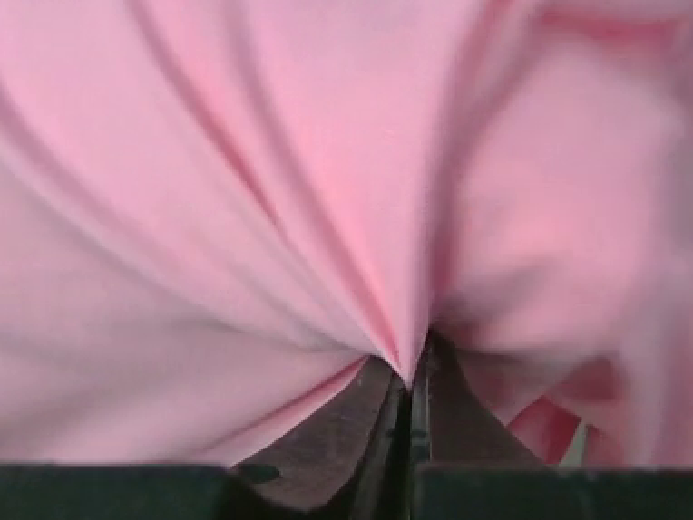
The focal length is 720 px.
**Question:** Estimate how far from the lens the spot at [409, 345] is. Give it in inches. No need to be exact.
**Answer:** 5 inches

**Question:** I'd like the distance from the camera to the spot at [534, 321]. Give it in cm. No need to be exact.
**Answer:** 15 centimeters

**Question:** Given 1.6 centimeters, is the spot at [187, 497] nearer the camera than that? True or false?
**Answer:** False

